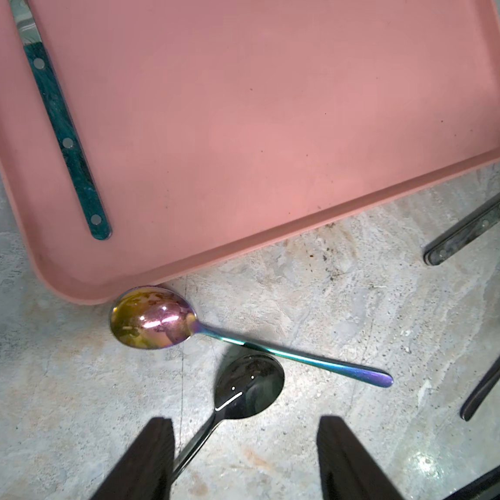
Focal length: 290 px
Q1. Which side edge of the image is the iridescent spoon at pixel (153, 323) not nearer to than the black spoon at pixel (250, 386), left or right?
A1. Right

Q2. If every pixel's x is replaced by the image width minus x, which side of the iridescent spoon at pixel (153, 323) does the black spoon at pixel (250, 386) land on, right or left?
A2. Left

